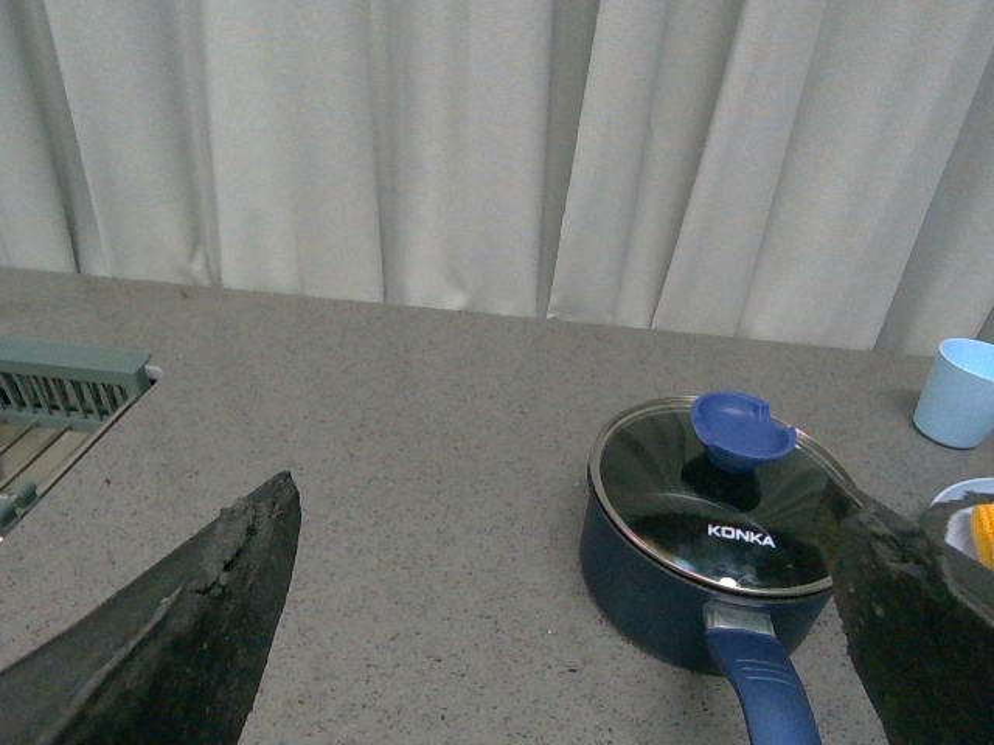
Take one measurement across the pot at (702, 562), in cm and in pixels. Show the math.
Real span ≈ 16.5 cm
Opposite edges: (696, 670), (728, 392)
Span in pixels = √((728 - 696)² + (670 - 392)²) = 280 px
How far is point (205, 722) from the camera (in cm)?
7.4
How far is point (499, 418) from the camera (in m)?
0.569
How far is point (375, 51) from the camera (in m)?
0.600
